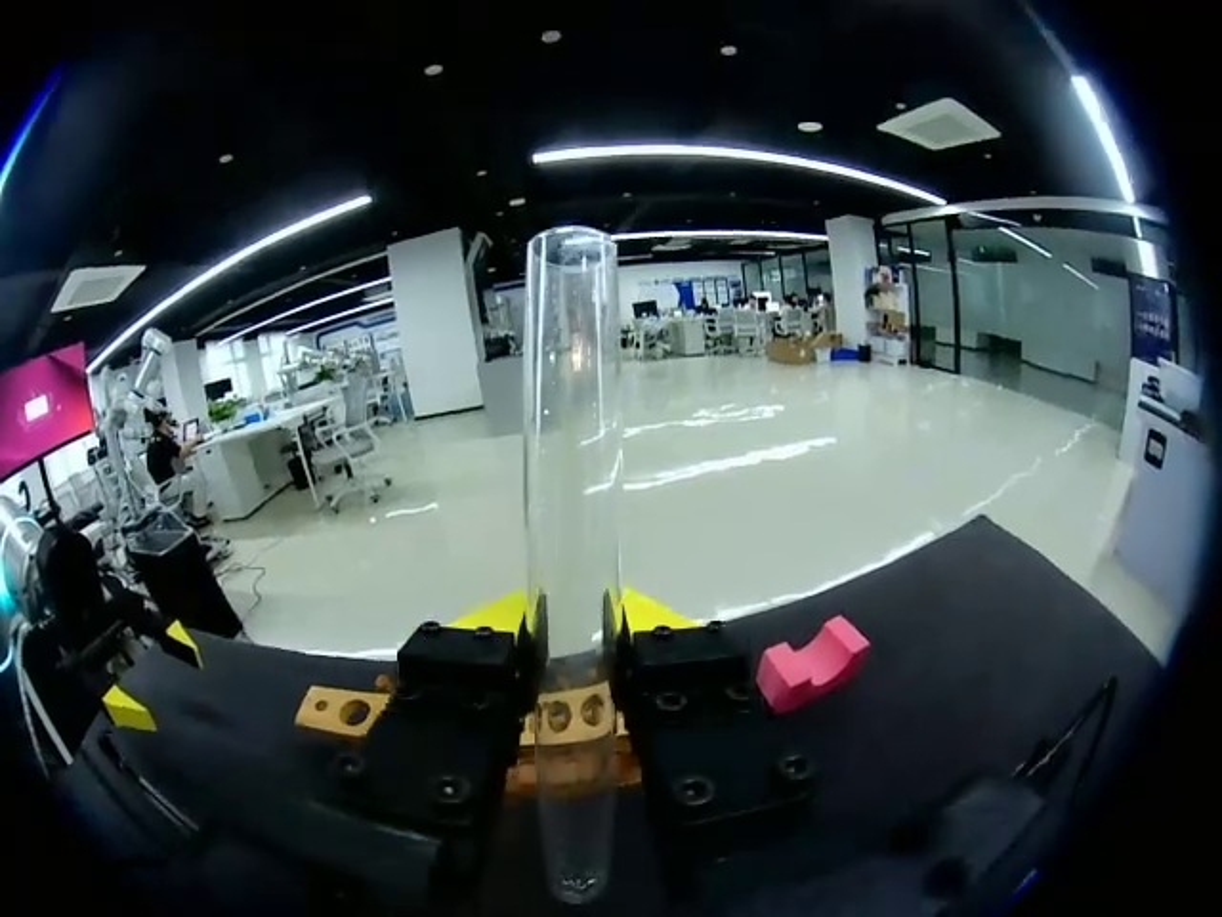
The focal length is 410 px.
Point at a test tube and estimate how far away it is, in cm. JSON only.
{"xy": [569, 383], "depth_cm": 8.8}
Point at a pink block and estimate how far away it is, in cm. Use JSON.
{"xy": [795, 677], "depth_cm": 21.7}
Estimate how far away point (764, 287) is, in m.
6.009
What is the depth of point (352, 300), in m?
5.282
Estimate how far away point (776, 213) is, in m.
5.132
